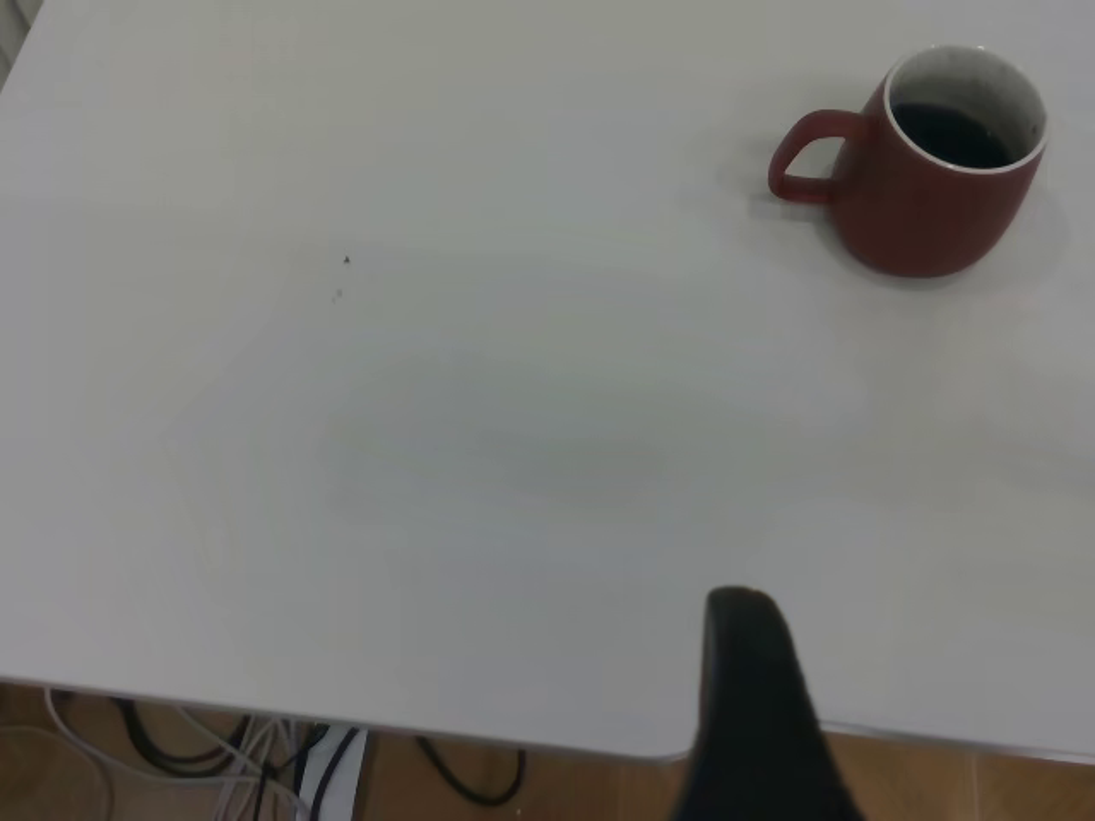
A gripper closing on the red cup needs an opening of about 9.0 cm.
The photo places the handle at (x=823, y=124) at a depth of 52.7 cm.
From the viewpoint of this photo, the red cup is 50.6 cm away.
